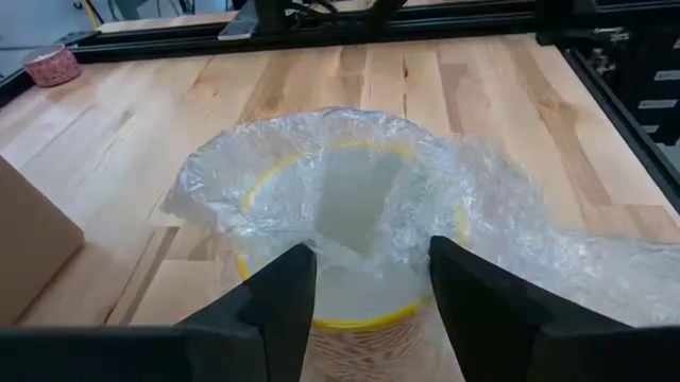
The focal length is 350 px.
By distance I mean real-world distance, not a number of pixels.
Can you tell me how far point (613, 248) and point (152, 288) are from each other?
29.2 centimetres

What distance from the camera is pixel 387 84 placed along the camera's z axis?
0.371 m

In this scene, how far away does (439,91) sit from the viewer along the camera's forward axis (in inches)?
13.85

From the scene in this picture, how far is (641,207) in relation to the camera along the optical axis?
0.234 m

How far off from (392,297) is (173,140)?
0.311 metres

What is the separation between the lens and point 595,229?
22.6 centimetres

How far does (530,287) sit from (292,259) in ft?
0.178

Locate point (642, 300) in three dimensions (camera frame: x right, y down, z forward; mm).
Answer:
(161, 57, 183)

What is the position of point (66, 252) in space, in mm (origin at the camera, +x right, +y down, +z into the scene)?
(-198, 41, 244)

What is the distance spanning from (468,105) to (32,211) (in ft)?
1.162

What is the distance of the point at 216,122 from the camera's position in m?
0.355

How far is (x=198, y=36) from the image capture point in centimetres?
50.1

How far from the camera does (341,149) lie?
152 millimetres

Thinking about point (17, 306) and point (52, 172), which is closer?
point (17, 306)

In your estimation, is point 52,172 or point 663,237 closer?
point 663,237

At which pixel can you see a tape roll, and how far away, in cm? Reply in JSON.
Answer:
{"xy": [51, 66], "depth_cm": 44.8}

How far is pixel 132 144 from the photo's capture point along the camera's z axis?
345 mm

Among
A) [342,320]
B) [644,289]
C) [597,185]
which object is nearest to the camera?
[342,320]
